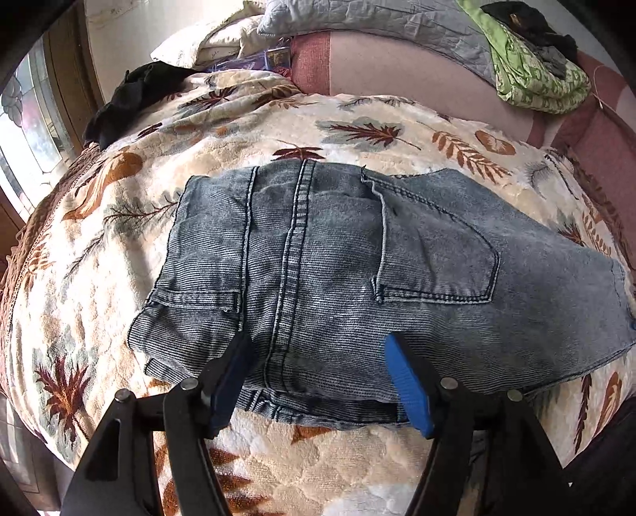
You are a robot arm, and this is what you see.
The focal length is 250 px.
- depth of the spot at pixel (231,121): 30.8 centimeters
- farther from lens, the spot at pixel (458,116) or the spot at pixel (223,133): the spot at pixel (458,116)
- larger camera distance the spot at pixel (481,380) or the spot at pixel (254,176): the spot at pixel (254,176)
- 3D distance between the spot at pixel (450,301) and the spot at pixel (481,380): 5.7 centimeters
